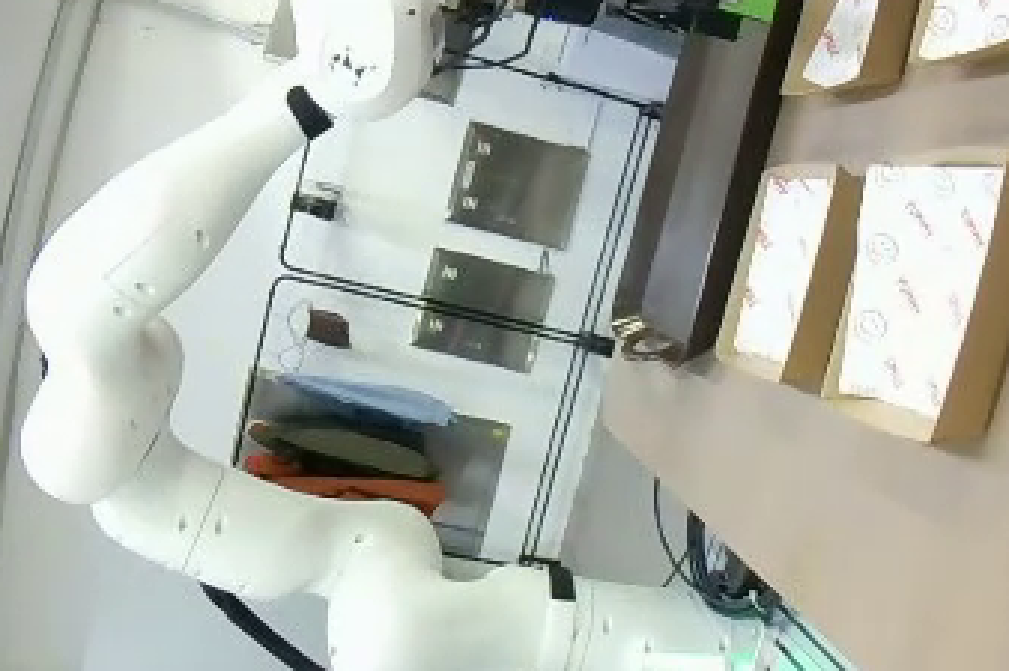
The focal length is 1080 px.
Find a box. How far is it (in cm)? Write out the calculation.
Location: (947, 222)
Opposite edges: (906, 438), (962, 154)
Apparent size = √((962 − 906)² + (438 − 154)²) = 289 px
Physical size ≈ 14.7 cm
Depth = focal length × physical size ÷ apparent size = 1080 × 14.7 ÷ 289 = 54.9 cm
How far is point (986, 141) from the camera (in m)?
0.532
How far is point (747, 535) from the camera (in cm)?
72.8
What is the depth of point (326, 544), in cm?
92.6
